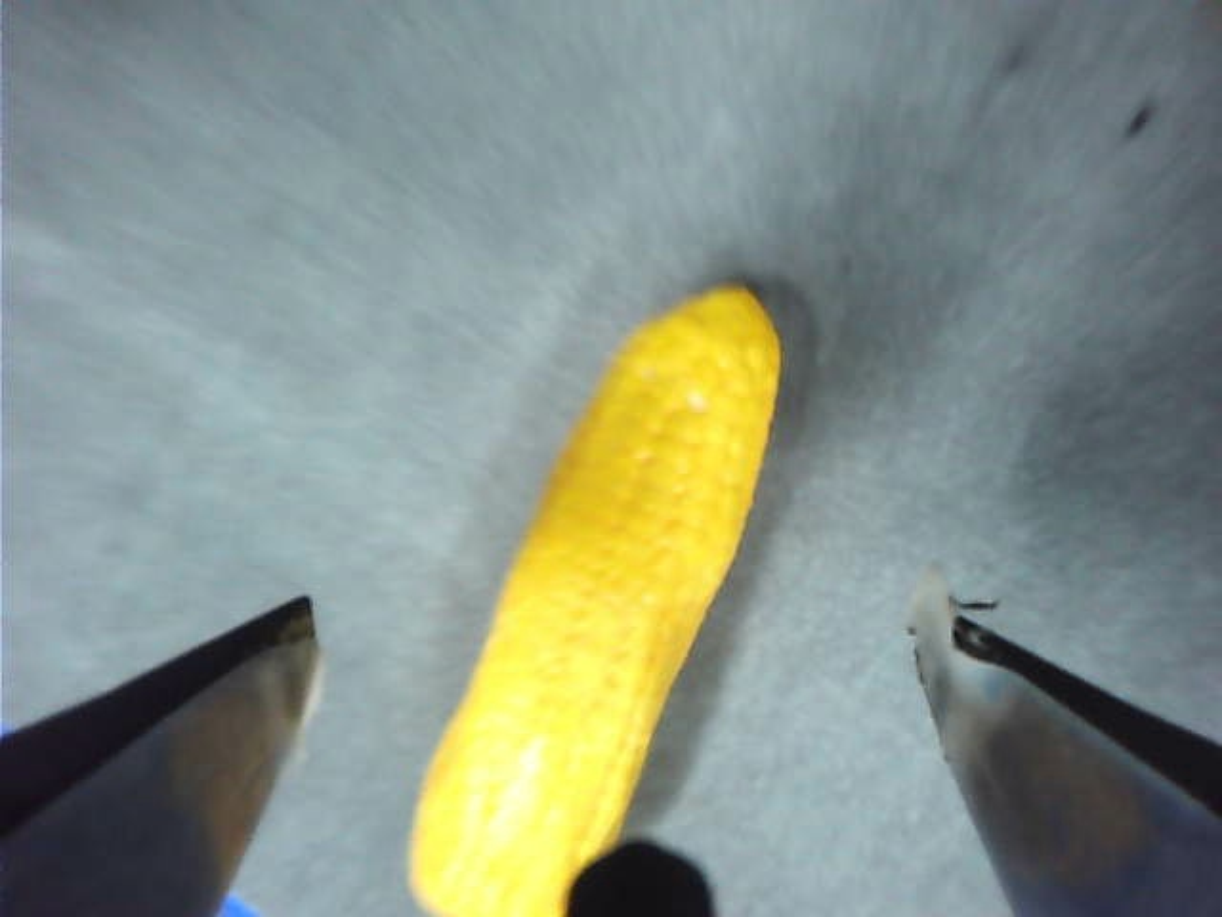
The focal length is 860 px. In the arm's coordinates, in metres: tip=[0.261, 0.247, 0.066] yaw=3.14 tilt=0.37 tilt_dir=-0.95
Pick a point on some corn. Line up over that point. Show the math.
Corn: pixel (611, 595)
Spot straight below the gripper: (651, 590)
Gap right in the image ≈ -0.007 m
Gap up in the image ≈ -0.001 m
Image right, in the arm's axes = (cos(yaw), sin(yaw)) = (cos(3.14), sin(3.14)) = (-1.000, 0.002)
Image up, in the arm's axes = (-sin(yaw), cos(yaw)) = (-0.002, -1.000)
Move = gap right · image right + gap up · image up = -0.007 · (-1.000, 0.002) + (-0.001) · (-0.002, -1.000) = (0.007, 0.001) m
Goal = tip + move = (0.261, 0.247) + (0.007, 0.001) = (0.268, 0.248) m
Distance to move = √(0.007² + 0.001²) = 0.007 m
Lined up before the move (within 0.02 m)? 0.007 < 0.02, so yes
